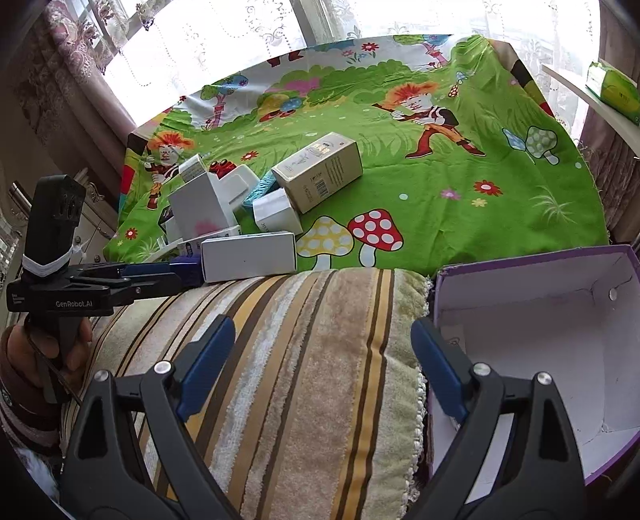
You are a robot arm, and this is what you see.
Question: Let me check the distance from the cream box at pixel x=320, y=172 to the striped towel cushion at pixel x=320, y=380.
A: 71 mm
B: 103 mm
C: 220 mm
D: 151 mm
Answer: C: 220 mm

Question: Let me check the distance from pixel x=196, y=343 to pixel x=498, y=113.
A: 692 mm
B: 1063 mm
C: 1633 mm
D: 451 mm
Answer: D: 451 mm

Question: Let me check the distance from pixel x=221, y=134 to pixel x=484, y=178.
A: 593 mm
B: 361 mm
C: 220 mm
Answer: A: 593 mm

Question: Let me check the distance from pixel x=251, y=280 to pixel x=436, y=199.
A: 148 mm
B: 207 mm
Answer: B: 207 mm

Question: Given pixel x=251, y=280 and the striped towel cushion at pixel x=320, y=380, return the one closer to the camera.
A: pixel x=251, y=280
B: the striped towel cushion at pixel x=320, y=380
Answer: B: the striped towel cushion at pixel x=320, y=380

Question: please estimate depth for the cream box at pixel x=320, y=172
A: 156 mm
B: 53 mm
C: 91 mm
D: 269 mm
Answer: D: 269 mm

Question: Looking at this photo, is pixel x=196, y=343 farther from the camera than pixel x=498, y=113?
A: Yes
B: No
Answer: B: No

